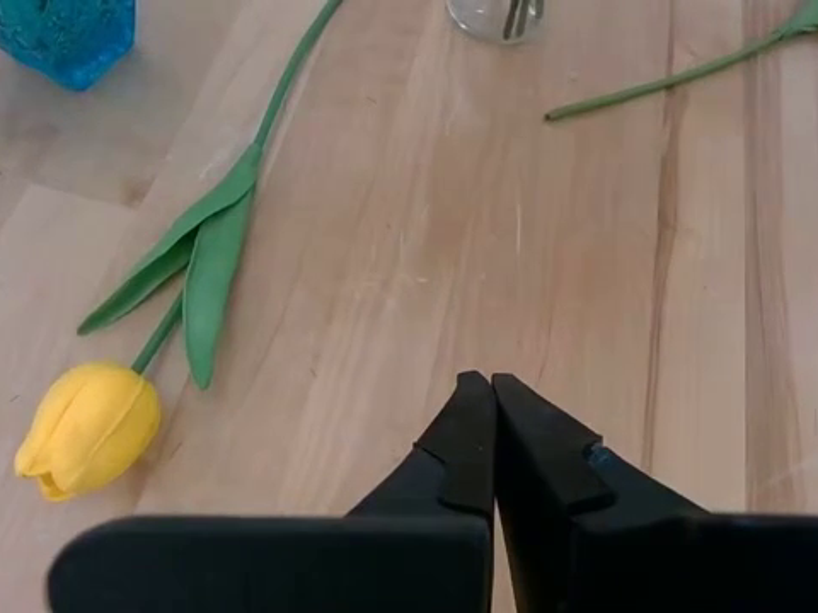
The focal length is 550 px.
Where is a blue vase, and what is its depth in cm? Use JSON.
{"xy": [69, 36], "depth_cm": 23.1}
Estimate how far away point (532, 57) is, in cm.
30.5
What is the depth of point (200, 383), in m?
0.207
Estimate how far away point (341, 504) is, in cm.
21.0
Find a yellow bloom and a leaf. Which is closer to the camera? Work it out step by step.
Yellow bloom: pixel (99, 411), depth ≈ 18.0 cm
Leaf: pixel (220, 237), depth ≈ 23.2 cm
Comparison: 18.0 < 23.2
Closer to the camera: yellow bloom
